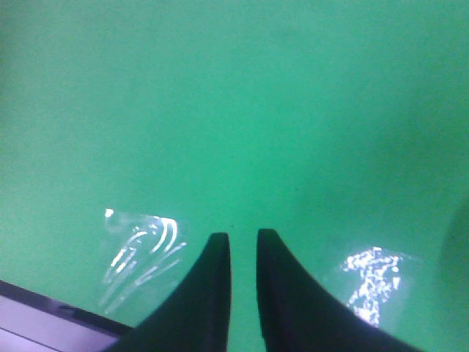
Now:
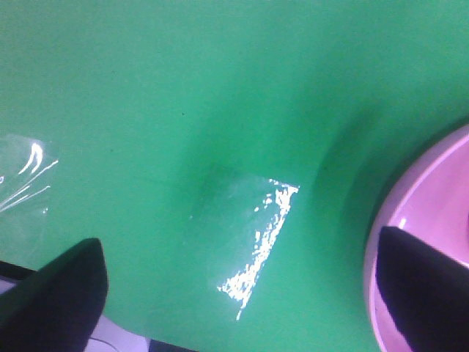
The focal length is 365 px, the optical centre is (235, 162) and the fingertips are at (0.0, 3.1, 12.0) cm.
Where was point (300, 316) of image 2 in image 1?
out of view
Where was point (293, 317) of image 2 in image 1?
out of view
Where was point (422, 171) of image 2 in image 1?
out of view
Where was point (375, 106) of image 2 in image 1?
out of view
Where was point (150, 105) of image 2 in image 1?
[265, 183]
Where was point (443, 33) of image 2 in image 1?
out of view
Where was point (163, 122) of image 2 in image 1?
[278, 197]
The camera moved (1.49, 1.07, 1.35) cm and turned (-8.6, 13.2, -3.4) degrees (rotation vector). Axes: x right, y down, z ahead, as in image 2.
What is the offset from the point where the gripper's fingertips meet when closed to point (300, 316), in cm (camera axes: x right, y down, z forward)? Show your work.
Match in image 1: out of view, so can't triangulate
Depth ≈ 24.0 cm
Right of the camera = (x − centre x) × depth / focal length = (300 − 235) × 24.0 / 365 = 4.3 cm
Down from the camera = (y − centre y) × depth / focal length = (316 − 162) × 24.0 / 365 = 10.1 cm
Offset = (right, down, depth) − fingertips = (4.3, 10.1, 24.0) − (0.0, 3.1, 12.0) = (4.3, 7.0, 12.0) cm
Between the fingers? no
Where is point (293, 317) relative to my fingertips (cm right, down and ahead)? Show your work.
Match in image 1: out of view, so can't triangulate
Depth ≈ 23.9 cm
Right of the camera = (x − centre x) × depth / focal length = (293 − 235) × 23.9 / 365 = 3.8 cm
Down from the camera = (y − centre y) × depth / focal length = (317 − 162) × 23.9 / 365 = 10.1 cm
Offset = (right, down, depth) − fingertips = (3.8, 10.1, 23.9) − (0.0, 3.1, 12.0) = (3.8, 7.0, 11.9) cm
Between the fingers? no
